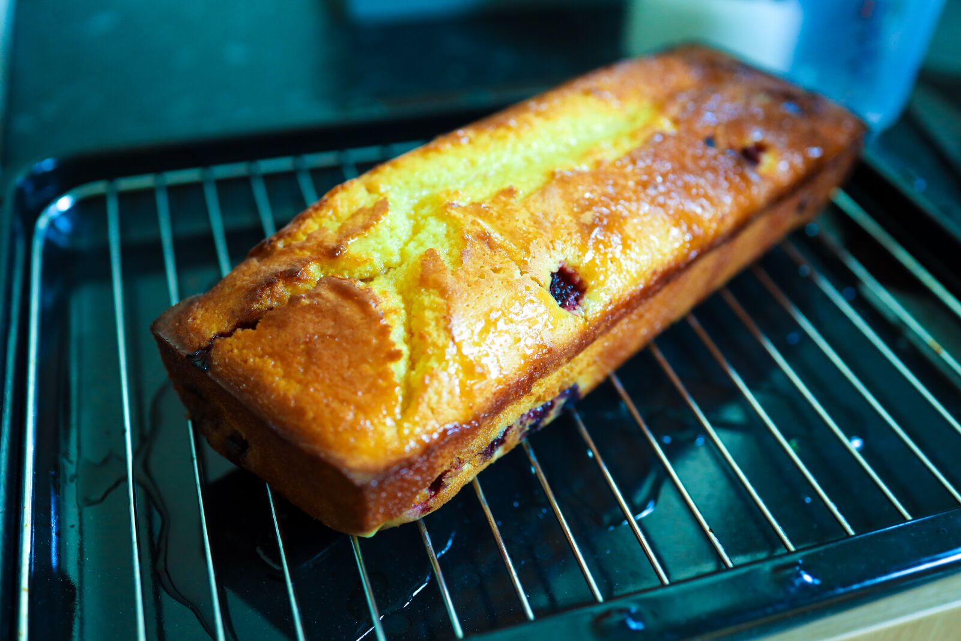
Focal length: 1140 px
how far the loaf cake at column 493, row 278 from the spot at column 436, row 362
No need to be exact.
3 centimeters
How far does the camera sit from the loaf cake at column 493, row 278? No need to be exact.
34 centimeters
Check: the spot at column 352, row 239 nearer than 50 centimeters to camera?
yep
